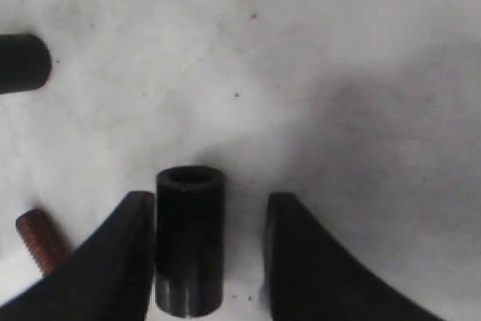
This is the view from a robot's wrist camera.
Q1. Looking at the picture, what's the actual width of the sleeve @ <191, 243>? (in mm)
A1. I'd put it at 16 millimetres.

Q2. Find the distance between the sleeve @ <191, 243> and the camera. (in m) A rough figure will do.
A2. Estimated at 0.11 metres.

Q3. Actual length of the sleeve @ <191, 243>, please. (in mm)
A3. I'd say 36 millimetres.

